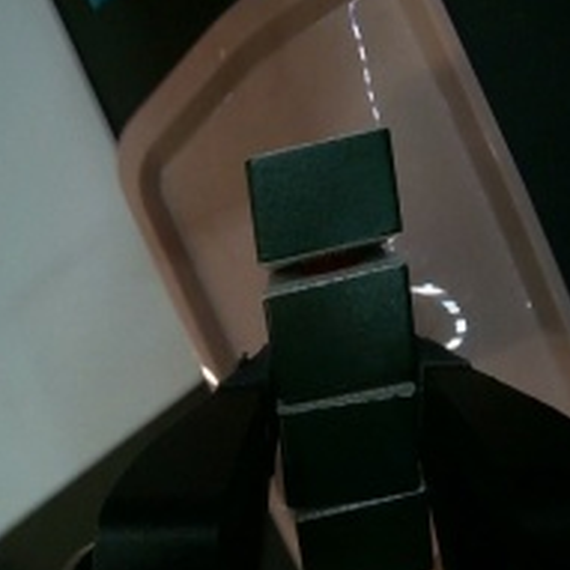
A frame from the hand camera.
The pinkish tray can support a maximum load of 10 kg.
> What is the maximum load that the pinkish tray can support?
10 kg
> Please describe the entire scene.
A row of dark greenish blocks extends between two black gripper fingers in the foreground. Behind it lies a shiny, pinkish-beige tray with a raised rim and bright reflections. A pale surface is visible on the left, and the remaining surroundings are dark.
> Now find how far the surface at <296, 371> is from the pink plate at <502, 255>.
~156 millimetres
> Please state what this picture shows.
The picture shows a column of dark, block-like pieces between two black gripper fingers, with a pinkish tray behind them.
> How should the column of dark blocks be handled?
It should be gripped steadily and moved slowly so that the blocks do not shift or separate.
